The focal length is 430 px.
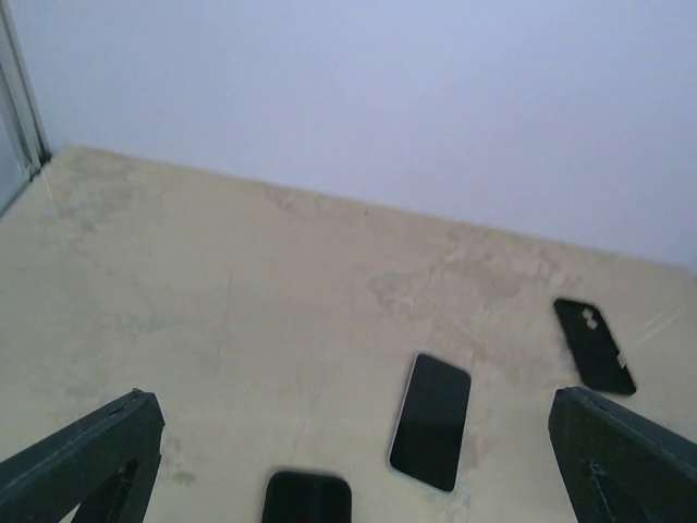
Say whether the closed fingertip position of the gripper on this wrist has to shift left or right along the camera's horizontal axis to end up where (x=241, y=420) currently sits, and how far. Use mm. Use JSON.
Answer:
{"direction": "left", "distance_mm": 106}

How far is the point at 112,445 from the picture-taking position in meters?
0.077

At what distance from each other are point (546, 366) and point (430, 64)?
41.6 cm

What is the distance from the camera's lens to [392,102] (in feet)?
1.870

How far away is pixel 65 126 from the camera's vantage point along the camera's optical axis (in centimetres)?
59.0

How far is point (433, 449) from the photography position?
0.430 m

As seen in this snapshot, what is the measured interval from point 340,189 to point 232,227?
18.5 cm

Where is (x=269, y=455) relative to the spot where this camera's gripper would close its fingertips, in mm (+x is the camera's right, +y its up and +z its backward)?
(-76, -145, -298)

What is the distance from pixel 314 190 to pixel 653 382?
56.2 centimetres

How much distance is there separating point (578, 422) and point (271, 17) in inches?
21.06

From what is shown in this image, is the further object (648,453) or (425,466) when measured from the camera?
(425,466)

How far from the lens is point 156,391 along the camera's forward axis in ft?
1.331

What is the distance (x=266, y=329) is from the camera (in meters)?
0.484

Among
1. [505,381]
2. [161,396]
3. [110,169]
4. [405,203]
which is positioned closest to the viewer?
[161,396]

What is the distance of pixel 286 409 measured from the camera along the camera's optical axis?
42.8cm

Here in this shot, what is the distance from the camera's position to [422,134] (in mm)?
605

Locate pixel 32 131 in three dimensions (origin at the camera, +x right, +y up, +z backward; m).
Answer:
(-0.433, 0.179, -0.573)

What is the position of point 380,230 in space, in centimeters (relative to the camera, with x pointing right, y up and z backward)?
(4.7, 5.0, -65.4)

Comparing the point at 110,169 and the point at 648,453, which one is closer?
the point at 648,453

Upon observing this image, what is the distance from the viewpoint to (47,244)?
19.05 inches

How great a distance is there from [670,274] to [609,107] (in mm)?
401

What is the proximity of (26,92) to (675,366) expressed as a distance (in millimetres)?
973

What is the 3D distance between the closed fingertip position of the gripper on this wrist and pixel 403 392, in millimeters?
399

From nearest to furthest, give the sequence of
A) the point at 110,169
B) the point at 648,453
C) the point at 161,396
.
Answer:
the point at 648,453, the point at 161,396, the point at 110,169

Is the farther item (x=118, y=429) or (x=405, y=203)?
(x=405, y=203)

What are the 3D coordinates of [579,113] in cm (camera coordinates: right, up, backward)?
(31.7, 20.5, -58.1)

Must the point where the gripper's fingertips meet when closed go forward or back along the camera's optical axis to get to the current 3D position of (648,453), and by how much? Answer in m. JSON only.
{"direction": "back", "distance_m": 0.031}
